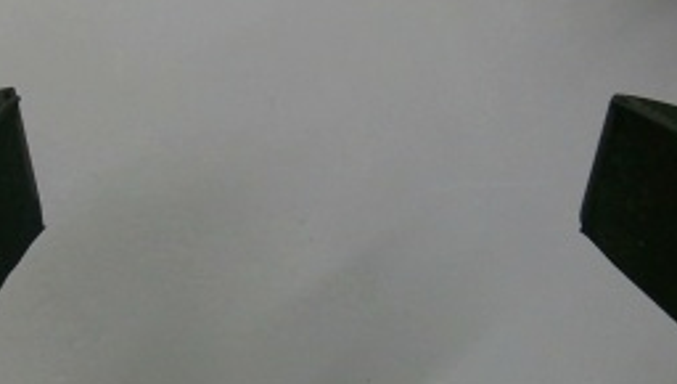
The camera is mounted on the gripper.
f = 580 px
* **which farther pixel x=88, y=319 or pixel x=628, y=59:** Pixel x=628, y=59.
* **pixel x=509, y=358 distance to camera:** 18.6 cm.
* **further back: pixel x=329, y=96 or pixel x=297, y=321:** Pixel x=329, y=96.
